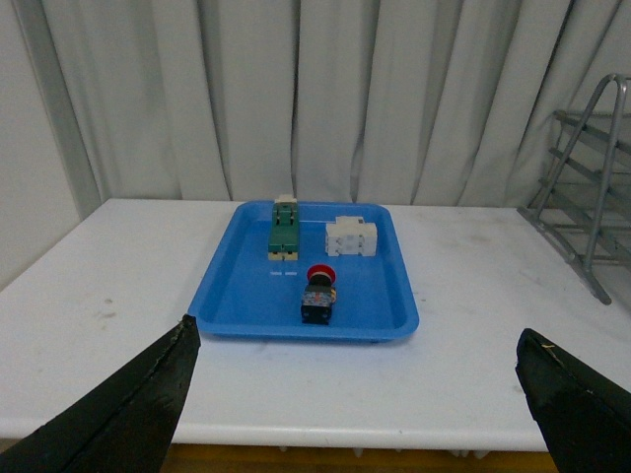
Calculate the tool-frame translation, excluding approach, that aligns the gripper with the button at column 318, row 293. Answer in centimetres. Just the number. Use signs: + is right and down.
[-0.4, 22.6]
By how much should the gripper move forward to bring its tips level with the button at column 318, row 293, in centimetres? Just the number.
31.0
